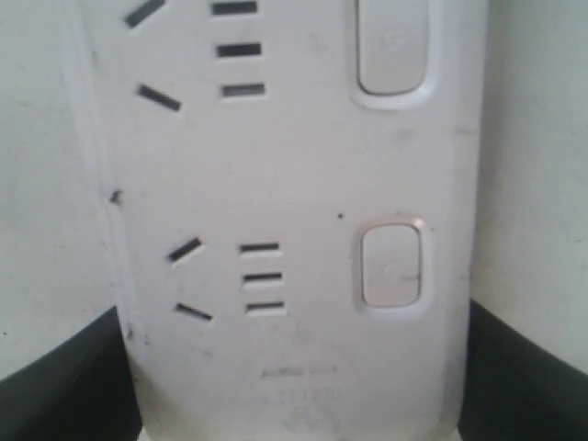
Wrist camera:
Identify the one closer to the camera: the spot at x=176, y=274 or the spot at x=545, y=132.
=> the spot at x=176, y=274
With the spot at x=487, y=416 as zero, what's the depth of the spot at x=538, y=306? Use cm.
=> 3.4 cm
What's the distance to the spot at x=123, y=43 from the camera position? Use cm.
=> 6.4 cm
depth of the spot at x=315, y=197
Use cm.
=> 7.1 cm
